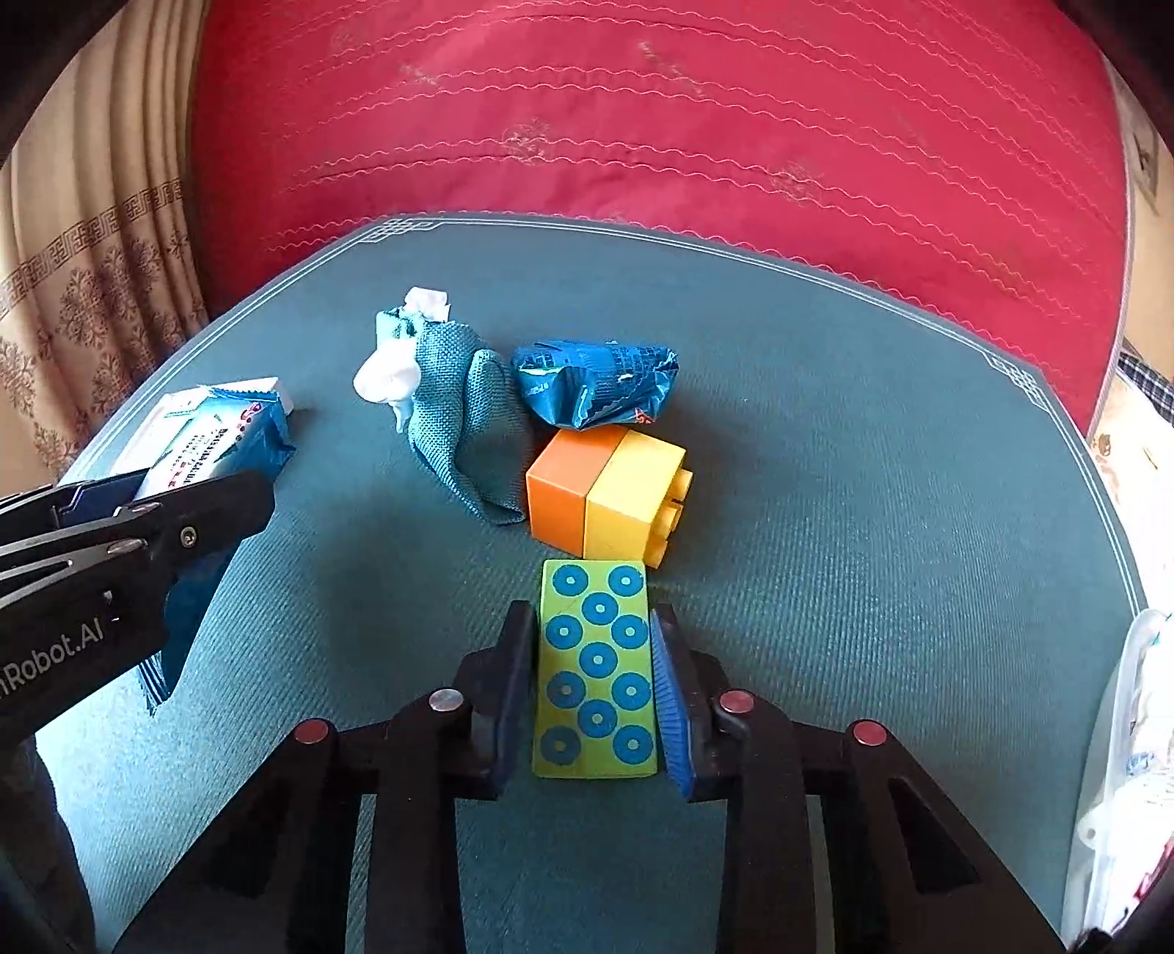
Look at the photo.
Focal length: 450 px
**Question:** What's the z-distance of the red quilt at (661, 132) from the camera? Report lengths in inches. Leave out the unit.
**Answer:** 15.0

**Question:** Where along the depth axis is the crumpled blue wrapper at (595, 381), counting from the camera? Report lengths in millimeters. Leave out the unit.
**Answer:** 122

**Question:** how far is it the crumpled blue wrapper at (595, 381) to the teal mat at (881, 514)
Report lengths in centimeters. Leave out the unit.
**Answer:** 13.2

